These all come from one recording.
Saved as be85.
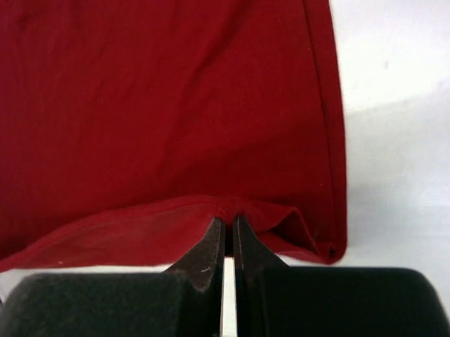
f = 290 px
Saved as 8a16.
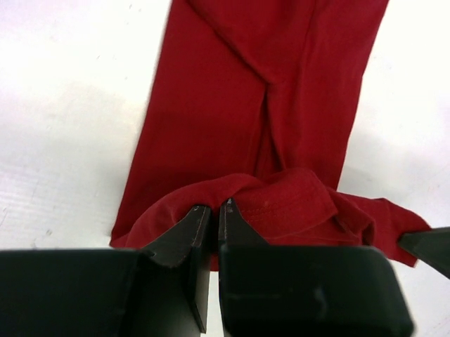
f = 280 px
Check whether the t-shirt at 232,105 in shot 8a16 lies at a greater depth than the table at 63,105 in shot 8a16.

yep

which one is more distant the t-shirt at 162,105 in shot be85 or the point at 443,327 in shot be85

the t-shirt at 162,105 in shot be85

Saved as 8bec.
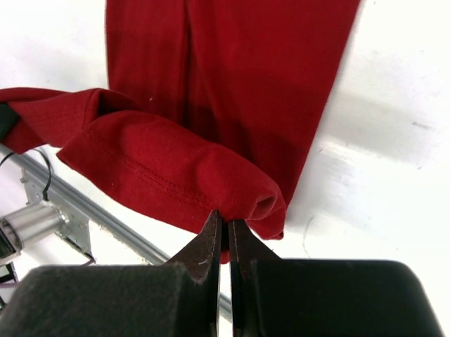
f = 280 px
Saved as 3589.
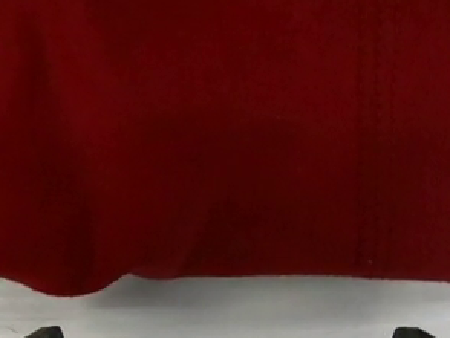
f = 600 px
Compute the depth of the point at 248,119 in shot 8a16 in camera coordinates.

27.1 cm

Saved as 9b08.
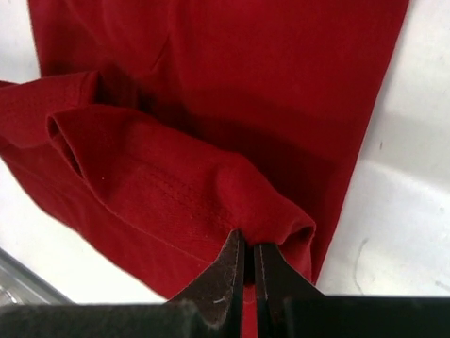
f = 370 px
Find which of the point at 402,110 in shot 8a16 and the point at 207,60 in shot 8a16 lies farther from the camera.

the point at 402,110 in shot 8a16

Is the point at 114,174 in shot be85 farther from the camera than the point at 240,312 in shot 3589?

yep

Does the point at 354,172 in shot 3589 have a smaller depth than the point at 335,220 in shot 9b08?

yep

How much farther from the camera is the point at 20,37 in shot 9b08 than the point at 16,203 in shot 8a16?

7.7 cm

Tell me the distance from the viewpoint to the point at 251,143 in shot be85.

26.1 cm

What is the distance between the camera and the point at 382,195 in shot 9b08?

17.9 cm

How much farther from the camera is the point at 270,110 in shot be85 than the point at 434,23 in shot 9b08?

11.3 cm

